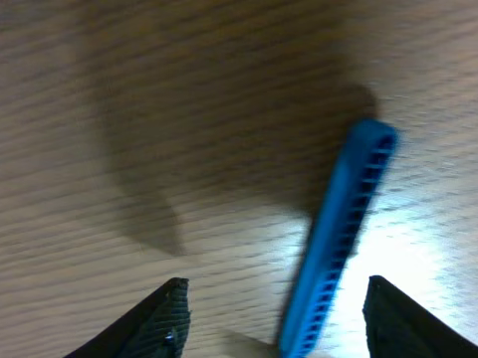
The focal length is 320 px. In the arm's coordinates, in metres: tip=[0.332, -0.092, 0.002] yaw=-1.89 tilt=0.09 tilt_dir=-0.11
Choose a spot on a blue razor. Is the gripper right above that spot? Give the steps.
Blue razor: pixel (348, 215)
Spot straight below the gripper: (267, 265)
Error right in the image ≈ 0.022 m
Error up in the image ≈ 0.026 m
Image right, in the arm's axes = (cos(yaw), sin(yaw)) = (cos(-1.89), sin(-1.89)) = (-0.314, -0.949)
Image up, in the arm's axes = (-sin(yaw), cos(yaw)) = (0.949, -0.314)
Move = error right × image right + error up × image up = 0.022 × (-0.314, -0.949) + 0.026 × (0.949, -0.314) = (0.018, -0.029) m
Goal = tip + move = (0.332, -0.092) + (0.018, -0.029) = (0.350, -0.121) m
Length of the move = √(0.018² + (-0.029)²) = 0.034 m
Lined up (within 0.02 m)? 0.034 ≥ 0.02, so no
